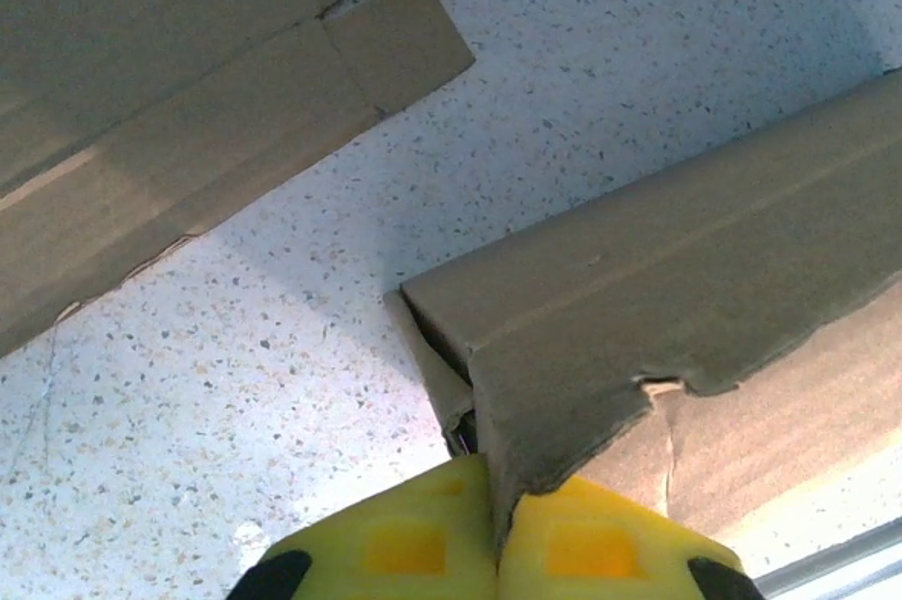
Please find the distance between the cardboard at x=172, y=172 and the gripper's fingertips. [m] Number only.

0.203

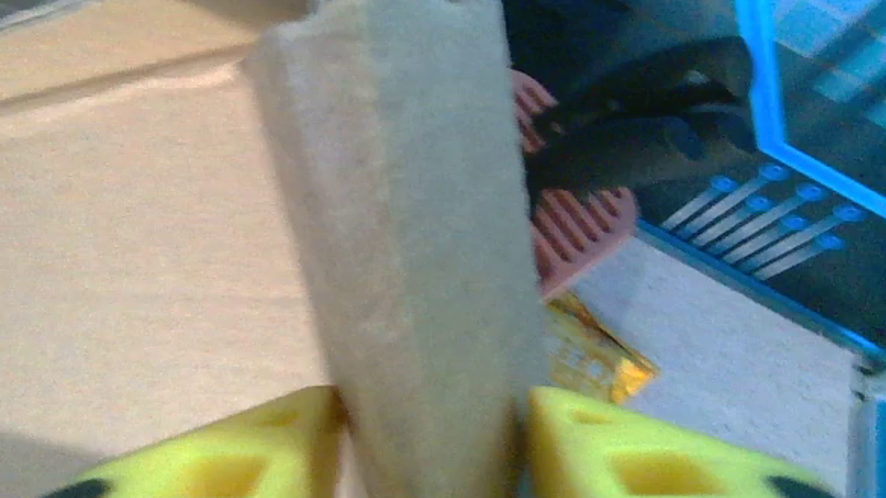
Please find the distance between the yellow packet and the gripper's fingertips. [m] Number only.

0.415

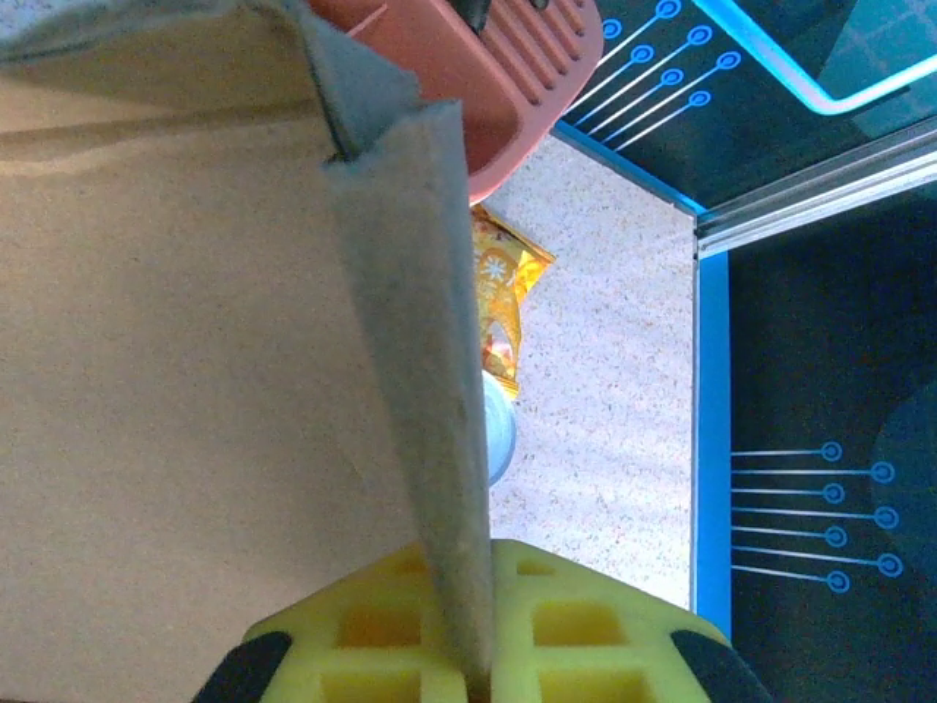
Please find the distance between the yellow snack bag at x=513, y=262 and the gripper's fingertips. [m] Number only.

0.317

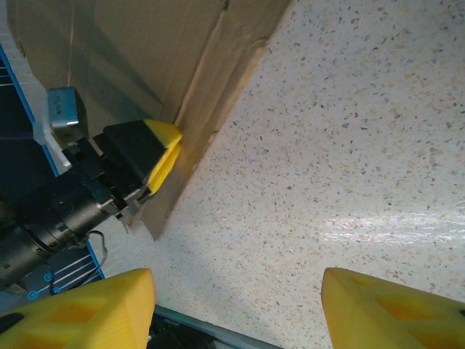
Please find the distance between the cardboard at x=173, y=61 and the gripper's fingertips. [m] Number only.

0.238

